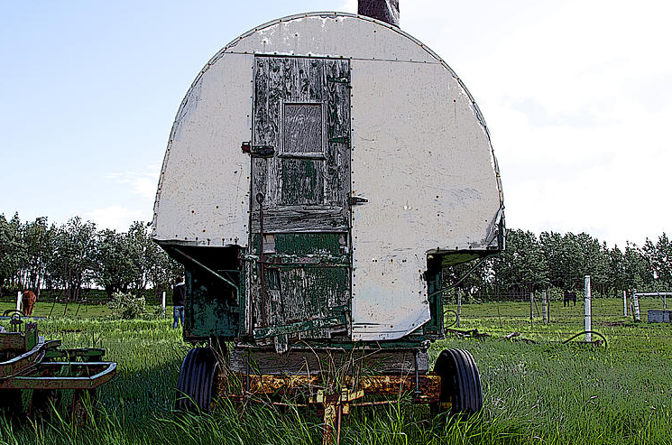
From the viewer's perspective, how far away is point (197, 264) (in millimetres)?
5469

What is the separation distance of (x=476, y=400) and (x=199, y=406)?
2402mm

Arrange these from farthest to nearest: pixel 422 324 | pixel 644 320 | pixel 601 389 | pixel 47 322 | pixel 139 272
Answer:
pixel 139 272 → pixel 644 320 → pixel 47 322 → pixel 601 389 → pixel 422 324

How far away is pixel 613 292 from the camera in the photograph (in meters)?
77.5

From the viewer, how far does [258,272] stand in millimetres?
5277

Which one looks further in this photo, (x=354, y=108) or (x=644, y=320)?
(x=644, y=320)

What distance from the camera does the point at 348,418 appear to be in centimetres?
552

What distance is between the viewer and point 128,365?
9467 millimetres

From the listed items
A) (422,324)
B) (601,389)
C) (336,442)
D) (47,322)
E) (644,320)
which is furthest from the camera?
(644,320)

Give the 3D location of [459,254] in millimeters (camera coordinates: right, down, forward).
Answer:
(1129, 296, 5707)

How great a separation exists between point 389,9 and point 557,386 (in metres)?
4.93

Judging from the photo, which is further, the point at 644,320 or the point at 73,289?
the point at 73,289

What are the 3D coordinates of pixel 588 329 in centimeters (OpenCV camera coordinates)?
(601, 255, 1497)

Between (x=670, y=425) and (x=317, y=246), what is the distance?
3.36m

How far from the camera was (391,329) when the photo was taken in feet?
17.5

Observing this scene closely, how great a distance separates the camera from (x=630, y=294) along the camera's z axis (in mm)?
28801

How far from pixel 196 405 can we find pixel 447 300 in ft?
140

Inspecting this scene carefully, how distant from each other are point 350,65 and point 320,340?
97.2 inches

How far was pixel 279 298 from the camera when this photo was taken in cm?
527

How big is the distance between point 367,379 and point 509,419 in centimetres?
122

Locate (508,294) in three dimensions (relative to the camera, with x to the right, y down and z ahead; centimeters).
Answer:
(1623, 679, 5902)

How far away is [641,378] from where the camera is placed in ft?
29.2
